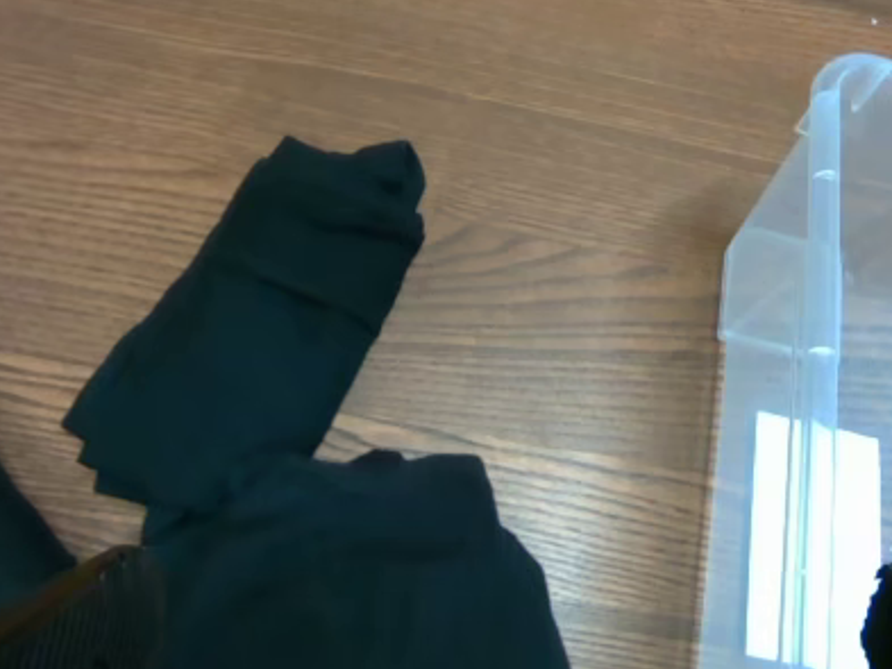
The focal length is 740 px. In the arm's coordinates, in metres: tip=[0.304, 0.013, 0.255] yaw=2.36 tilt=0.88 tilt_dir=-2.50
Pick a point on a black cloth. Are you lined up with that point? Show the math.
Black cloth: pixel (352, 579)
Spot straight below the gripper: (409, 626)
Error right in the picture ≈ -0.023 m
Error up in the picture ≈ 0.018 m
Picture right, in the arm's axes = (cos(yaw), sin(yaw)) = (cos(2.36), sin(2.36)) = (-0.710, 0.704)
Picture up, in the arm's axes = (-sin(yaw), cos(yaw)) = (-0.704, -0.710)
Move = error right * picture right + error up * picture up = -0.023 * (-0.710, 0.704) + 0.018 * (-0.704, -0.710) = (0.004, -0.029) m
Goal = tip + move = (0.304, 0.013) + (0.004, -0.029) = (0.308, -0.016) m
Distance to move = sqrt(0.004^2 + (-0.029)^2) = 0.029 m
Lined up (within 0.02 m)? 0.029 >= 0.02, so no
